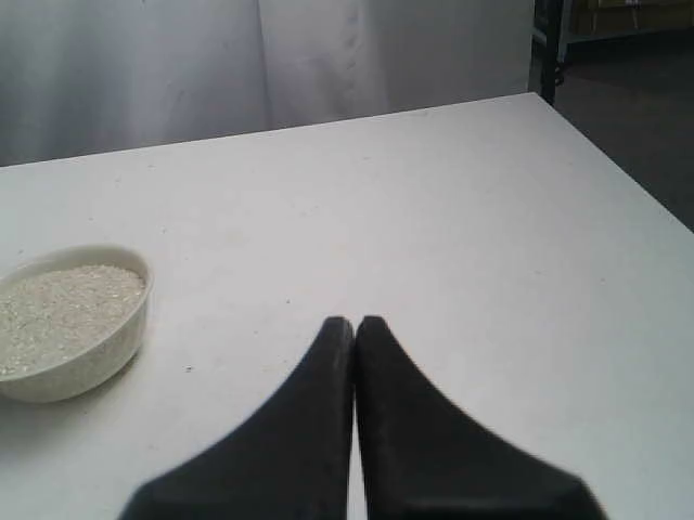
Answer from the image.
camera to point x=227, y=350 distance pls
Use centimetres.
36.1 centimetres
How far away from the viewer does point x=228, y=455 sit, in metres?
0.067 metres
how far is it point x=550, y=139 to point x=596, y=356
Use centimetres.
30.6 centimetres
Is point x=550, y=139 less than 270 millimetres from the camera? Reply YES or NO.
NO
